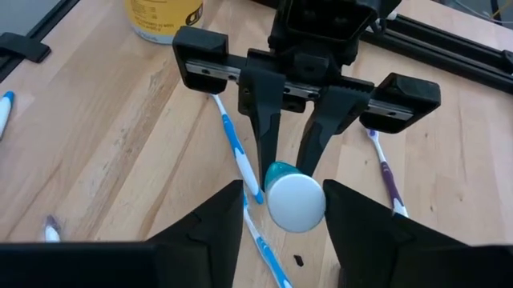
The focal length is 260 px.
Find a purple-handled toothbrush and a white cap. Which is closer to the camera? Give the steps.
Purple-handled toothbrush: pixel (389, 183), depth ≈ 33.0 cm
White cap: pixel (296, 198), depth ≈ 9.8 cm
Compare the depths: 9.8 < 33.0
Closer: white cap
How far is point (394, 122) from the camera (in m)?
0.207
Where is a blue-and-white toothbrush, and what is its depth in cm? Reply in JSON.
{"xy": [239, 154], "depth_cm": 30.8}
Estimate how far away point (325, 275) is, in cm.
27.7
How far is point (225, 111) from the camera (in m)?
0.333
